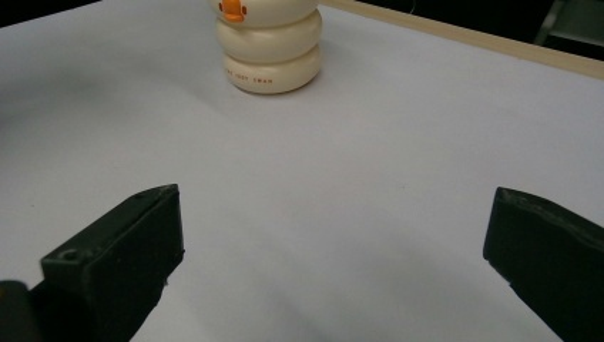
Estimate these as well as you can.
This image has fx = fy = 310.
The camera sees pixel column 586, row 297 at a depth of 0.063m.
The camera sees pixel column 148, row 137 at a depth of 0.272m.
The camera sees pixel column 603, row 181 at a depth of 0.217m.
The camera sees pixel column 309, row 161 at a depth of 0.244m.
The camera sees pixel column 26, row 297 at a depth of 0.051m.
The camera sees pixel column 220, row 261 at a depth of 0.190m.
